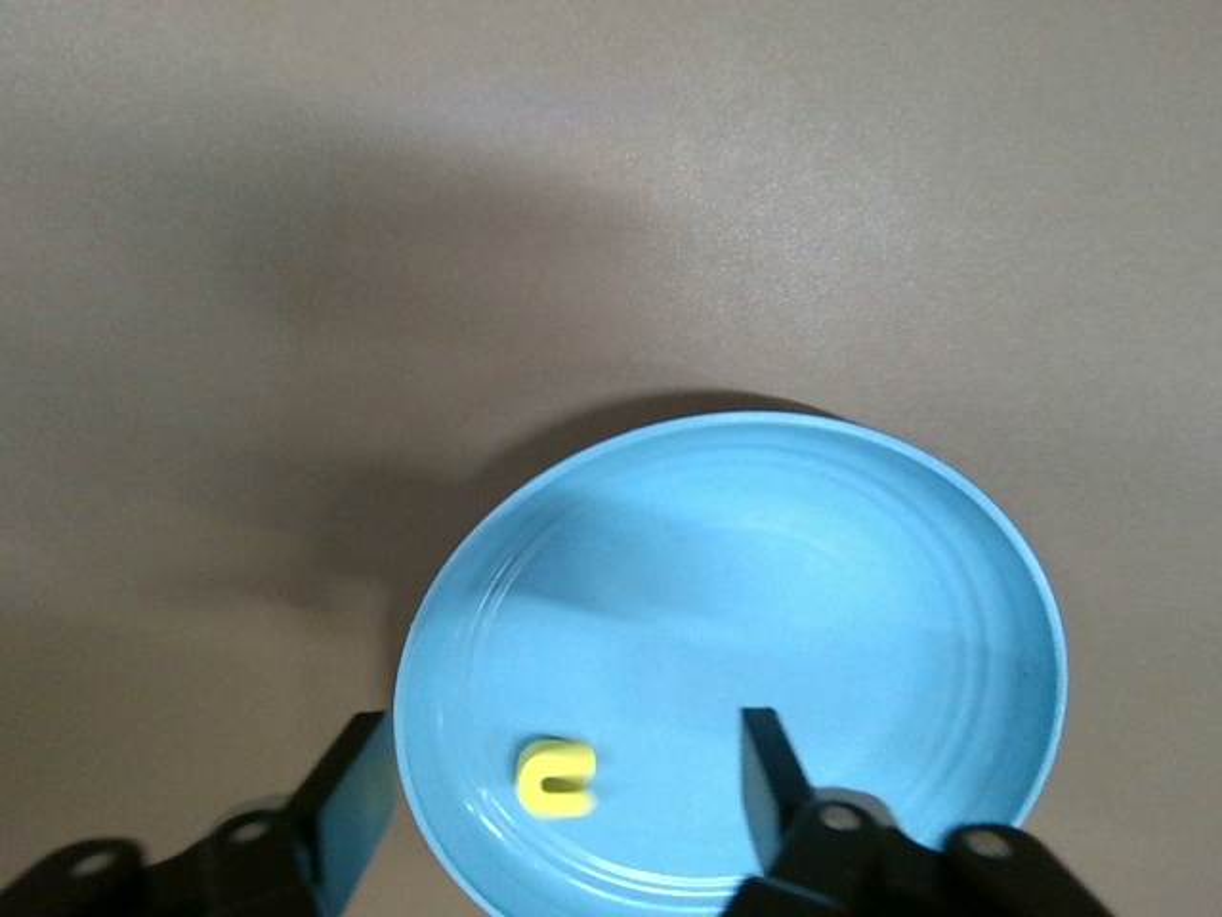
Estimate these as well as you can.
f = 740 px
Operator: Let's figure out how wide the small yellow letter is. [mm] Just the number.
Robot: 24
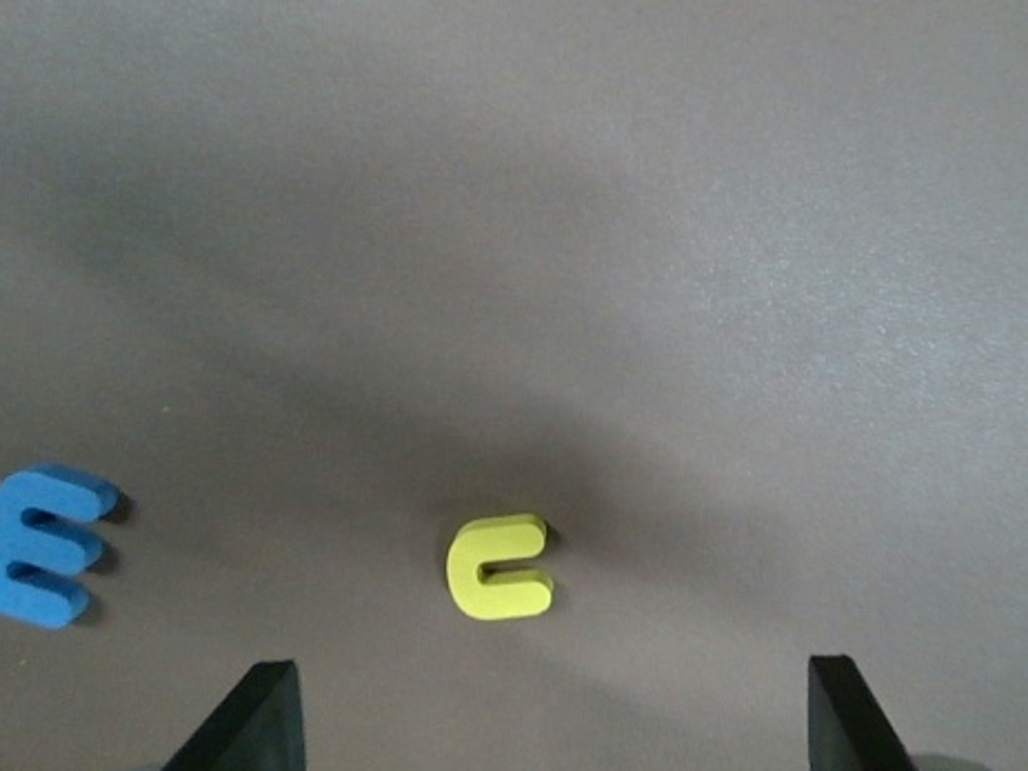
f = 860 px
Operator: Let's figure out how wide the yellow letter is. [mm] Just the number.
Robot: 21
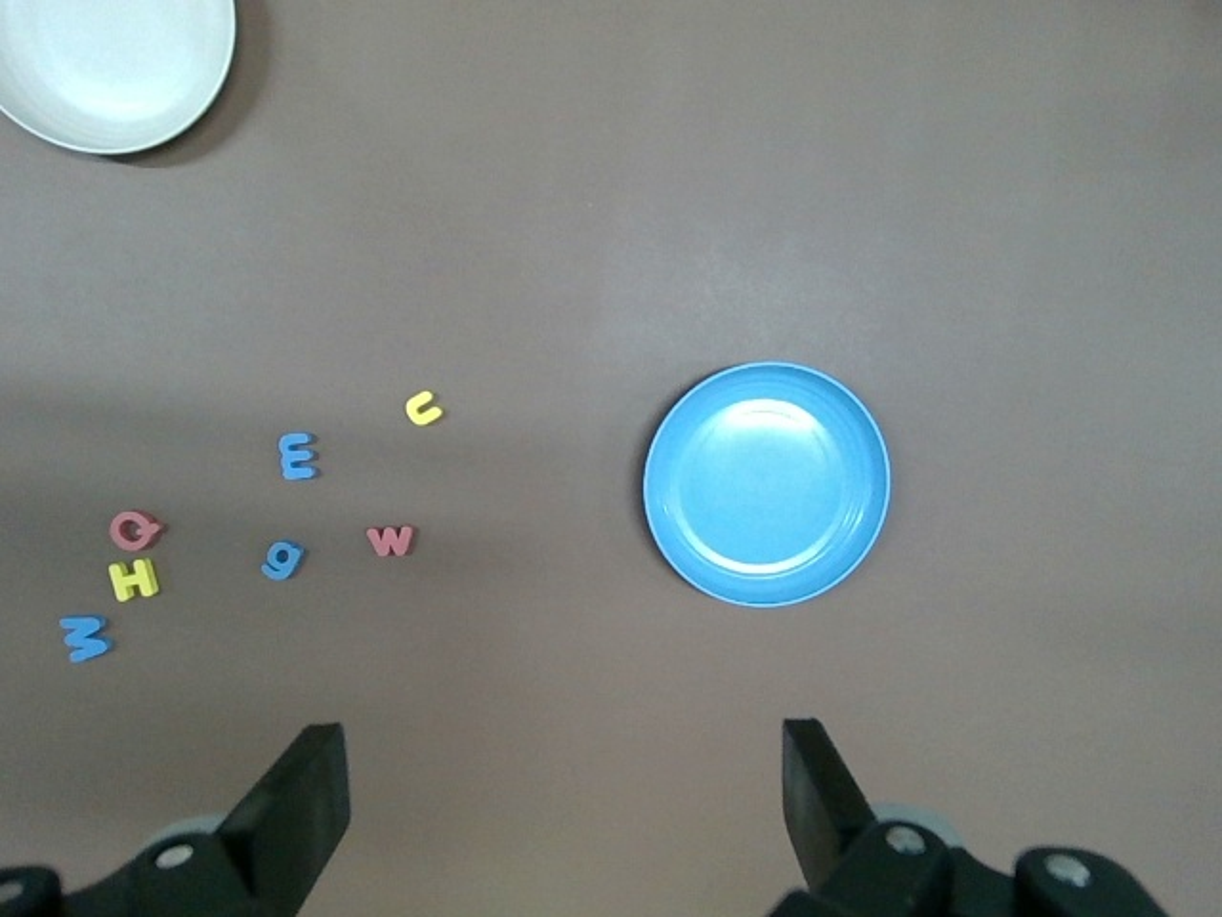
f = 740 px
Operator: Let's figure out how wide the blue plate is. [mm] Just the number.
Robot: 198
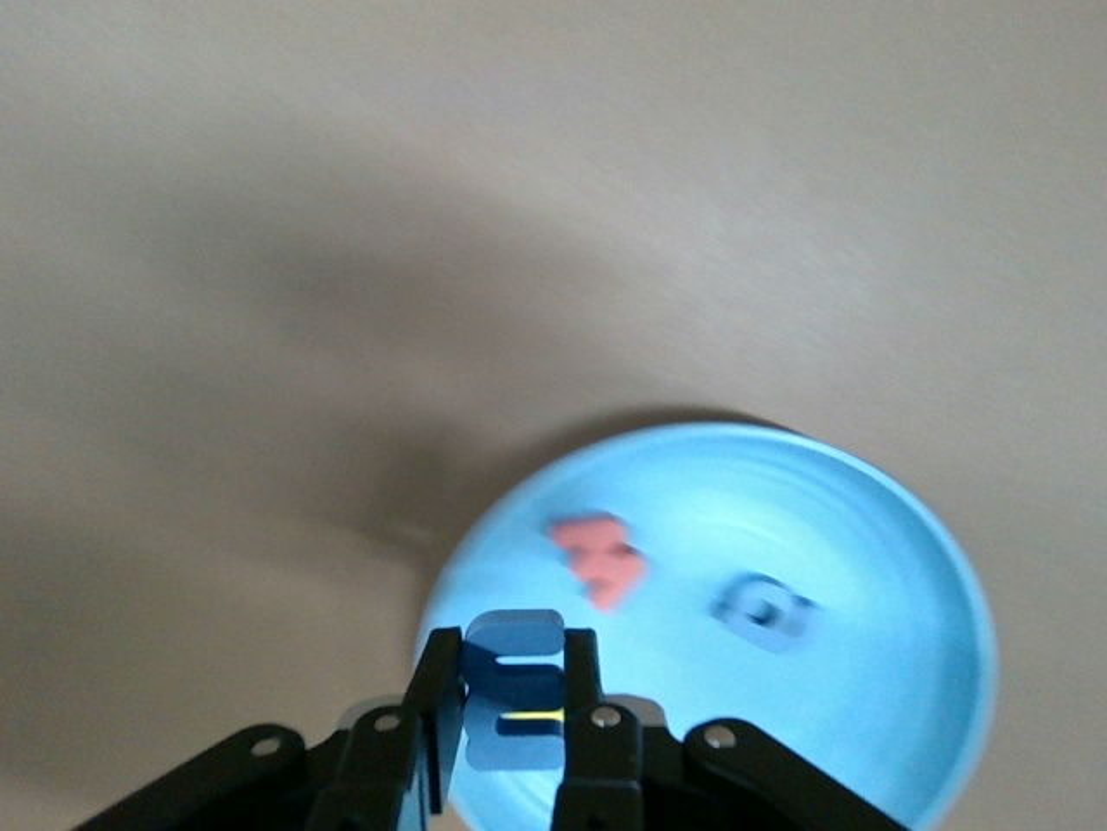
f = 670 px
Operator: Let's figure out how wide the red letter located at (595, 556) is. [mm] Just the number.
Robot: 23
